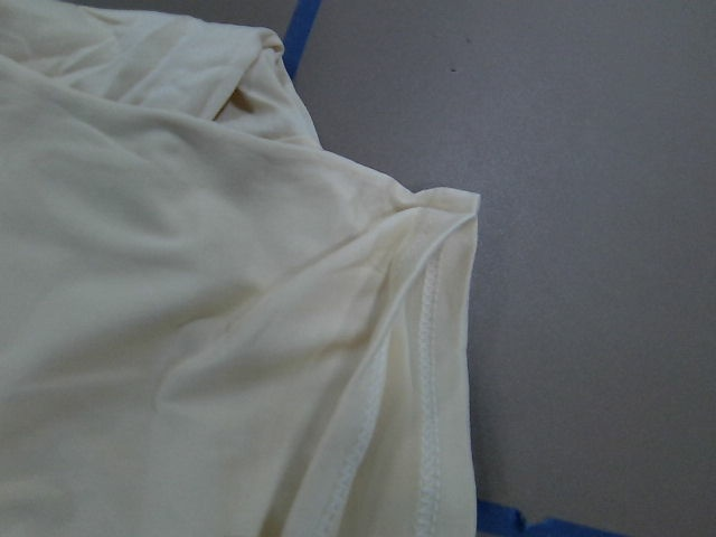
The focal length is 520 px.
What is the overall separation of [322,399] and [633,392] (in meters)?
0.124

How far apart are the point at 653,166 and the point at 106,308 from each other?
246 millimetres

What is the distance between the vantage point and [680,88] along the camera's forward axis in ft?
0.885

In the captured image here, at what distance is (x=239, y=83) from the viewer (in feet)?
0.671

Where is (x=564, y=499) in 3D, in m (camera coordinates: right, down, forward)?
(0.074, 0.084, 0.186)

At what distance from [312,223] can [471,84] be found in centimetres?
10.8

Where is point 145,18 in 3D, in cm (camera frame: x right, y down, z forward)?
(-8.9, -10.4, 21.6)

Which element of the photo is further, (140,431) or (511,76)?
(511,76)

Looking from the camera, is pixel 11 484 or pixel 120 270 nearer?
pixel 11 484

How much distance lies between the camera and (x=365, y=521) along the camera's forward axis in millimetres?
169

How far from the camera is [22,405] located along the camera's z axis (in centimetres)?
15.5

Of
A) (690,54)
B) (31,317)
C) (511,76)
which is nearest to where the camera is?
(31,317)

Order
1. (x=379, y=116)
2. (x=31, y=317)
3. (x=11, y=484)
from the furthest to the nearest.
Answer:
(x=379, y=116) > (x=31, y=317) > (x=11, y=484)

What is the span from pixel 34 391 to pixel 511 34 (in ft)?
0.843

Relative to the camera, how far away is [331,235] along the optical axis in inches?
7.99

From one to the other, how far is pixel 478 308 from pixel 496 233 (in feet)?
0.115

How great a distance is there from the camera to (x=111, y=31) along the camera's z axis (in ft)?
0.700

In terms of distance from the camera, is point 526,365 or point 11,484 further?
point 526,365

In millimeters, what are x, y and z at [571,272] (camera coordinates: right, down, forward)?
(90, 2, 219)

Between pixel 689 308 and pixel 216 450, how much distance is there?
20.2 cm

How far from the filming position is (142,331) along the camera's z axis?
0.174m

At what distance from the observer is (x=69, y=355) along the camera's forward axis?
166mm

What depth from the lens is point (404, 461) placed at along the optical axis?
177 millimetres
